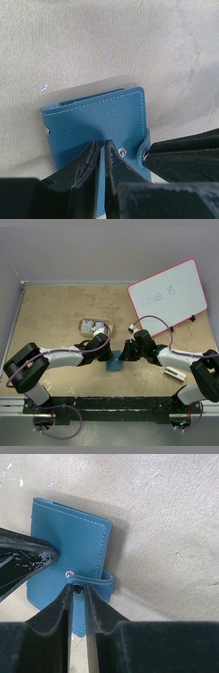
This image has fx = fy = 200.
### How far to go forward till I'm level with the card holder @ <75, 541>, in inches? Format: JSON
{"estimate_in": 1.1}

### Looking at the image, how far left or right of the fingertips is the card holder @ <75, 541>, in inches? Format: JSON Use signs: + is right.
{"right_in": -0.1}

